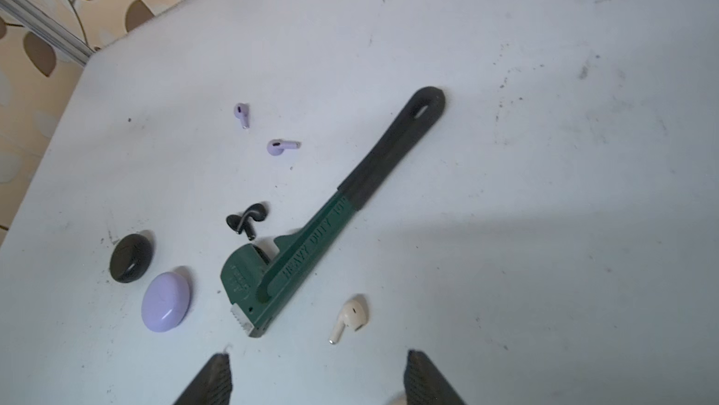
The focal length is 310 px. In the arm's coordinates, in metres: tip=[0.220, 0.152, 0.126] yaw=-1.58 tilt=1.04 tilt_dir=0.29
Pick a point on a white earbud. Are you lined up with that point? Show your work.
White earbud: pixel (354, 317)
Where the gripper would land if lowered straight down: (405, 372)
Offset right in the picture ≈ -0.026 m
Offset up in the picture ≈ 0.030 m
Picture right, in the arm's axes = (cos(yaw), sin(yaw)) = (cos(-1.58), sin(-1.58)) = (-0.009, -1.000)
Picture up, in the arm's axes = (-sin(yaw), cos(yaw)) = (1.000, -0.009)
Move = offset right × picture right + offset up × picture up = -0.026 × (-0.009, -1.000) + 0.030 × (1.000, -0.009) = (0.030, 0.026) m
Target = tip + move = (0.220, 0.152) + (0.030, 0.026) = (0.250, 0.178) m
Distance to move = √(0.030² + 0.026²) = 0.040 m
Lined up (within 0.02 m)? 0.040 ≥ 0.02, so no
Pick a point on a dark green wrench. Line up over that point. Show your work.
Dark green wrench: pixel (261, 282)
Where the gripper would land if lowered straight down: (405, 372)
Offset right in the picture ≈ -0.094 m
Offset up in the picture ≈ 0.057 m
Picture right, in the arm's axes = (cos(yaw), sin(yaw)) = (cos(-1.58), sin(-1.58)) = (-0.009, -1.000)
Picture up, in the arm's axes = (-sin(yaw), cos(yaw)) = (1.000, -0.009)
Move = offset right × picture right + offset up × picture up = -0.094 × (-0.009, -1.000) + 0.057 × (1.000, -0.009) = (0.058, 0.093) m
Target = tip + move = (0.220, 0.152) + (0.058, 0.093) = (0.278, 0.245) m
Distance to move = √(0.058² + 0.093²) = 0.110 m
Already lined up (within 0.02 m)? 0.110 ≥ 0.02, so no
